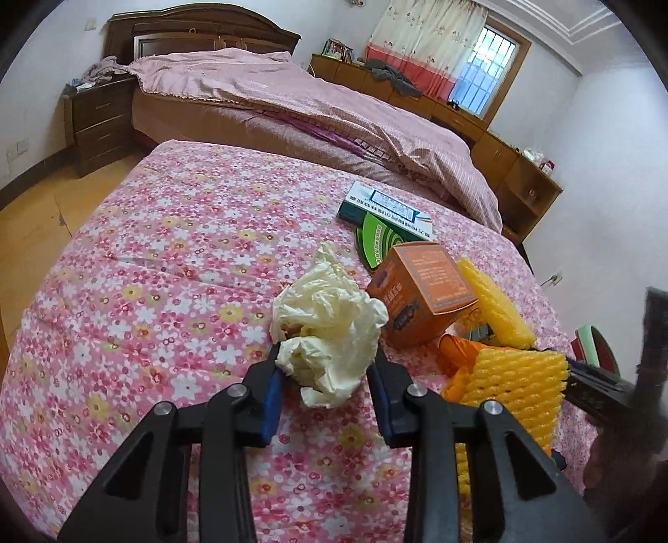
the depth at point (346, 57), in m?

2.436

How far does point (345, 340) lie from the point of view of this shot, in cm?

9.6

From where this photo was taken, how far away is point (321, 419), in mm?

109

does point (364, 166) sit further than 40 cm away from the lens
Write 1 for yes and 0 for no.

1

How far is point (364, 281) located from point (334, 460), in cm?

12.1

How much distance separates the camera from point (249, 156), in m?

0.261

